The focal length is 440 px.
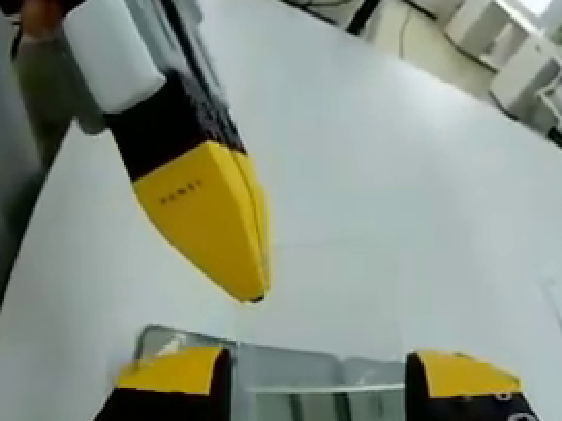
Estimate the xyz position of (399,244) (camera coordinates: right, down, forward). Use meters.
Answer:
(0.117, 0.035, 0.423)

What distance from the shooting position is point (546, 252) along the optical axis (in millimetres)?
564

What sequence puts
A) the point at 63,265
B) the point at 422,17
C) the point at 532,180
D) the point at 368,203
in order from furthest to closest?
the point at 422,17 > the point at 532,180 > the point at 368,203 > the point at 63,265

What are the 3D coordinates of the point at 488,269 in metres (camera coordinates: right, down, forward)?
(0.239, 0.074, 0.467)

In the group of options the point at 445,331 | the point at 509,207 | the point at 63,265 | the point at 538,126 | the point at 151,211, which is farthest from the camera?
the point at 538,126

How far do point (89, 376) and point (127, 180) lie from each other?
0.155 metres

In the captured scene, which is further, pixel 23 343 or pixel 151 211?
pixel 23 343

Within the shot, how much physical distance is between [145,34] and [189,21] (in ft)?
0.208

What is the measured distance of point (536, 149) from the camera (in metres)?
0.864

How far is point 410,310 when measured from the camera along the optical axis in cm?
36.8

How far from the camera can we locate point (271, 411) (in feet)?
0.839

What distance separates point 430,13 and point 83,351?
522.0cm

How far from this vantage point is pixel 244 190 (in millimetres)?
122

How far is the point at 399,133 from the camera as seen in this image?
579mm

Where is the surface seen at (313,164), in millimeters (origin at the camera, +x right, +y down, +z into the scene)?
(32, -47, 442)

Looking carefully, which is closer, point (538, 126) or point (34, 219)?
point (34, 219)

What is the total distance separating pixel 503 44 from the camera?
405.4cm

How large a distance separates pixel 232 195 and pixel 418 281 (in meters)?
0.325

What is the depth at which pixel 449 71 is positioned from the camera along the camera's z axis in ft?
11.459

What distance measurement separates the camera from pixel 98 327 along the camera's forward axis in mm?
242

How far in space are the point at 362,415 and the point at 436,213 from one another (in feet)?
0.997

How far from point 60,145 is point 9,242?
0.095m

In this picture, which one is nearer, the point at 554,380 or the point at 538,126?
the point at 554,380
